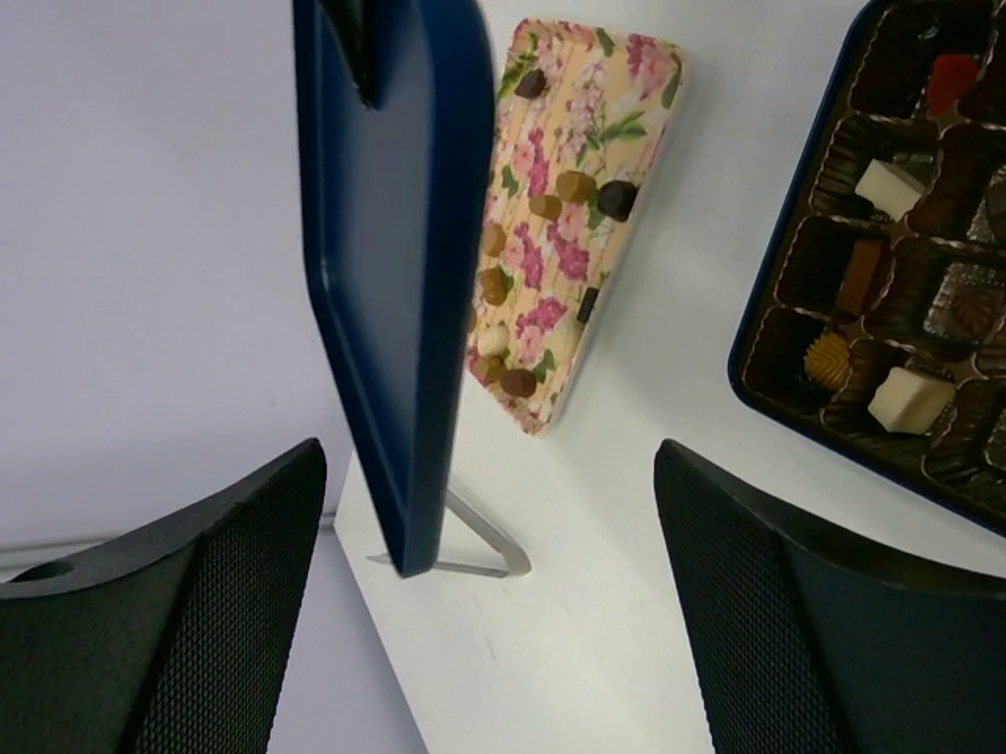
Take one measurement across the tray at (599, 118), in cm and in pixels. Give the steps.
Real size ≈ 29.8 cm
Edge pixels: (509, 413), (605, 31)
Size in the image = sqrt((605 - 509)^2 + (413 - 31)^2) = 394 px
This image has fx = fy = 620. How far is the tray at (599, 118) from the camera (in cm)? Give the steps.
Depth = focal length * real size / size in the image = 620 * 29.8 / 394 = 46.9 cm
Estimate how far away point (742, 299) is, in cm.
35.6
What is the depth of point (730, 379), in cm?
29.9
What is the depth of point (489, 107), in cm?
10.1
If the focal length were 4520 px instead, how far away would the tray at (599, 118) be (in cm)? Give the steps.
Depth = focal length * real size / size in the image = 4520 * 29.8 / 394 = 341.9 cm
